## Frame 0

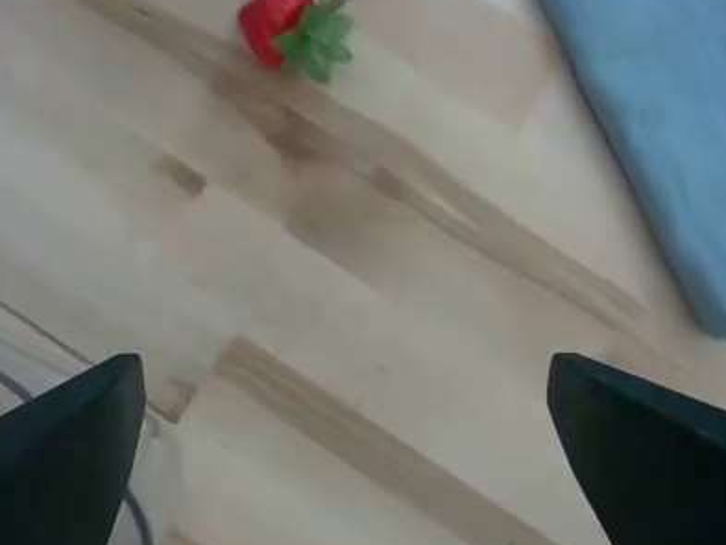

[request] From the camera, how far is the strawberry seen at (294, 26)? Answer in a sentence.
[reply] Relative to the camera, the strawberry seen at (294, 26) sits at a depth of 0.225m.
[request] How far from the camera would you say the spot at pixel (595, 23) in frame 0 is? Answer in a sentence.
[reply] The scene depth at the spot at pixel (595, 23) in frame 0 is 0.261m.
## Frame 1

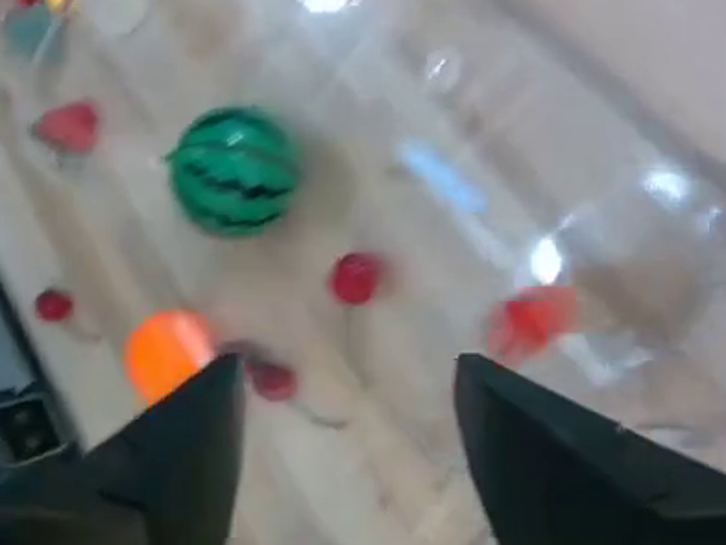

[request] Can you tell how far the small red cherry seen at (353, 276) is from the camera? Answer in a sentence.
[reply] The z-distance from the camera to the small red cherry seen at (353, 276) is 0.281m.
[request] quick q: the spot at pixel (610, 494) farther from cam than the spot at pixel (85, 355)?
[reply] No.
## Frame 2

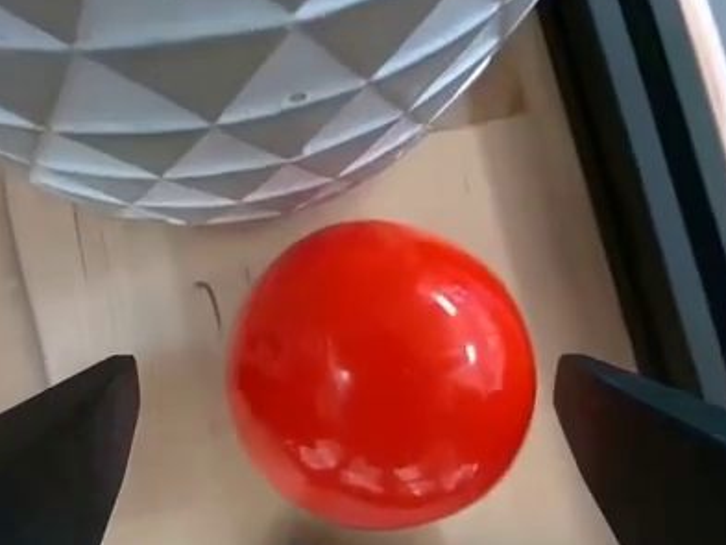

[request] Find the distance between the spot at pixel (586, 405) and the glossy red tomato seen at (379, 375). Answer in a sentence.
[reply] The spot at pixel (586, 405) and the glossy red tomato seen at (379, 375) sit about 0.036m from each other.
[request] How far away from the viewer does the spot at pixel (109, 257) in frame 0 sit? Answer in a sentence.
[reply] Measured from the camera, the spot at pixel (109, 257) in frame 0 is 0.233m away.
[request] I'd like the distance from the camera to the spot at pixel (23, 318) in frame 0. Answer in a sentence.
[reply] From the lens, the spot at pixel (23, 318) in frame 0 is about 0.226m away.
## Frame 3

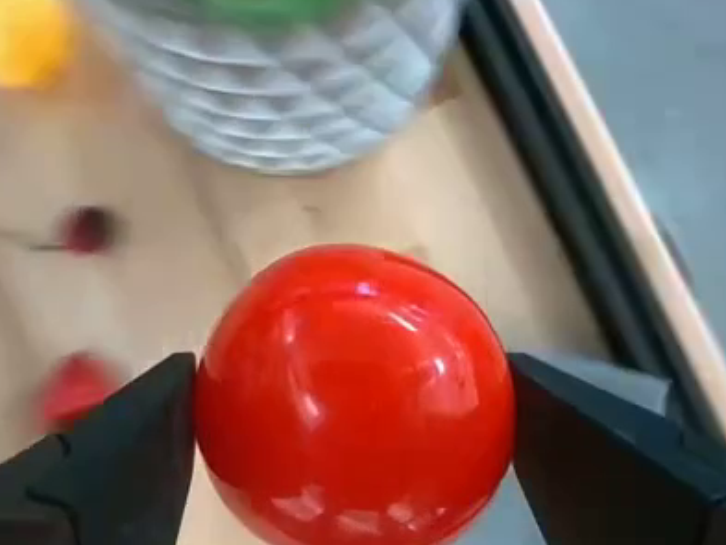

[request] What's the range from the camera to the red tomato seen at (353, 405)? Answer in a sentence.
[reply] The red tomato seen at (353, 405) lies at roughly 0.087m from the camera.
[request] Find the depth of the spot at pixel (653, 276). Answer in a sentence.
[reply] The spot at pixel (653, 276) is at a depth of 0.257m.
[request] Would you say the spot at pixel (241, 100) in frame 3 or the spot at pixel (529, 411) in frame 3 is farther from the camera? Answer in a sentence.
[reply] Depth comparison of the spot at pixel (241, 100) in frame 3 and the spot at pixel (529, 411) in frame 3: the farther is the spot at pixel (241, 100) in frame 3.
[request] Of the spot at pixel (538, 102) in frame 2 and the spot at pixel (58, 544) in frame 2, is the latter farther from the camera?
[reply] No.
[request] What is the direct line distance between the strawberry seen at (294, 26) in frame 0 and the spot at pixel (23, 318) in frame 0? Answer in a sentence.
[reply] The direct distance between the strawberry seen at (294, 26) in frame 0 and the spot at pixel (23, 318) in frame 0 works out to 0.155m.
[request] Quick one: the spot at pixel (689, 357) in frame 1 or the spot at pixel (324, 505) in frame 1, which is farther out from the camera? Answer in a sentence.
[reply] Between the spot at pixel (324, 505) in frame 1 and the spot at pixel (689, 357) in frame 1, the more distant from the lens is the spot at pixel (324, 505) in frame 1.
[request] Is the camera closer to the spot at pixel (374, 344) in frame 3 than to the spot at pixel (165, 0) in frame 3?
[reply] Yes.
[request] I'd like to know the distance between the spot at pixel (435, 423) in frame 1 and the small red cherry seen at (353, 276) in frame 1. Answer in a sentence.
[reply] Measured in 3D, the distance from the spot at pixel (435, 423) in frame 1 to the small red cherry seen at (353, 276) in frame 1 is 0.078m.
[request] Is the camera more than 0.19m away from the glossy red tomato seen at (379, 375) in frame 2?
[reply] No.
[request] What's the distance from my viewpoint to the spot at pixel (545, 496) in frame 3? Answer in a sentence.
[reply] The depth of the spot at pixel (545, 496) in frame 3 is 0.093m.
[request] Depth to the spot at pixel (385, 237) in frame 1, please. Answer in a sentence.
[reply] The scene depth at the spot at pixel (385, 237) in frame 1 is 0.288m.
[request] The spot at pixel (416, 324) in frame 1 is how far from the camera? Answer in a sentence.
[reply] Looking through the camera, the spot at pixel (416, 324) in frame 1 is about 0.282m away.
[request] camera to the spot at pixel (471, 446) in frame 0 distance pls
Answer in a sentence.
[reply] Looking through the camera, the spot at pixel (471, 446) in frame 0 is about 0.243m away.
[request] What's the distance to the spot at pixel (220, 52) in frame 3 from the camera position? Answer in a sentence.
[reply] The distance between the lens and the spot at pixel (220, 52) in frame 3 is 0.152m.
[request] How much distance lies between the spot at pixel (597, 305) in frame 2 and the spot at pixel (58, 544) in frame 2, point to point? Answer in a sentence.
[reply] The spot at pixel (597, 305) in frame 2 and the spot at pixel (58, 544) in frame 2 are 0.118m apart.
